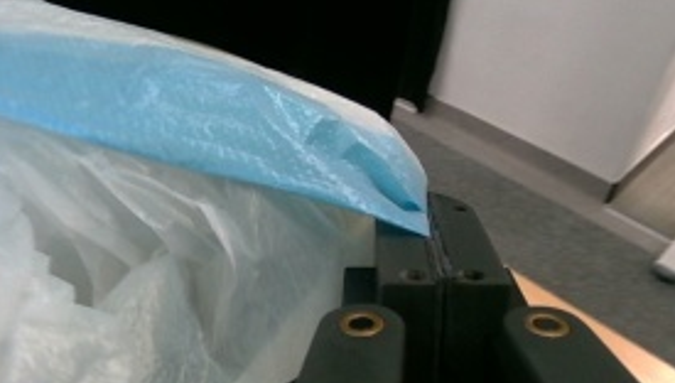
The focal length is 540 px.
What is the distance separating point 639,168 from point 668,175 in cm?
16.6

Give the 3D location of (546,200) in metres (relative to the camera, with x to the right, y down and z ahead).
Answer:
(0.648, 0.027, 1.613)

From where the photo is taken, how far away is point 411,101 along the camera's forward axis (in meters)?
1.978

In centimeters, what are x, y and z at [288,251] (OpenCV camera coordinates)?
(-1.5, 1.9, 16.5)

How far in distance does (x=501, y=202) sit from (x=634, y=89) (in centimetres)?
48.9

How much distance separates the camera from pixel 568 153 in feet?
5.481

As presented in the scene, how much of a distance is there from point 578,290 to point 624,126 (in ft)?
1.829

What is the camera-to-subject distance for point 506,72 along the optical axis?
1706 millimetres

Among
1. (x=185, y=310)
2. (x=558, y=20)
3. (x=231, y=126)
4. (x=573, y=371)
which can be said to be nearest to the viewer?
(x=573, y=371)

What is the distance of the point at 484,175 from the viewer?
1.698m

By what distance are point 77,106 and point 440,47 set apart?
1.817m

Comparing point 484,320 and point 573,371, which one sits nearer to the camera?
point 573,371

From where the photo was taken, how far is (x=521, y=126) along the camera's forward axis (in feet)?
5.716

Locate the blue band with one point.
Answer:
(163, 99)

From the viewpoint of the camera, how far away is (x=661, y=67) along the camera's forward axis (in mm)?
1400

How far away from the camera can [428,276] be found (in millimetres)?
84

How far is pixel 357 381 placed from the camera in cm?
6.0

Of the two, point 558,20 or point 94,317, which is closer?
point 94,317
